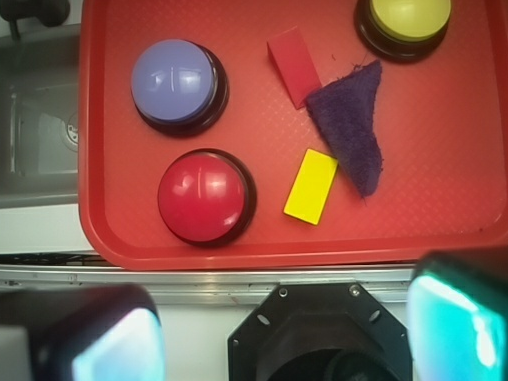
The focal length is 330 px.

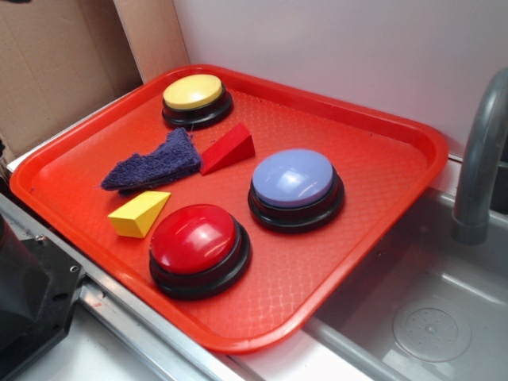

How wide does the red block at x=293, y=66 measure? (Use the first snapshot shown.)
approx. 3.1 cm
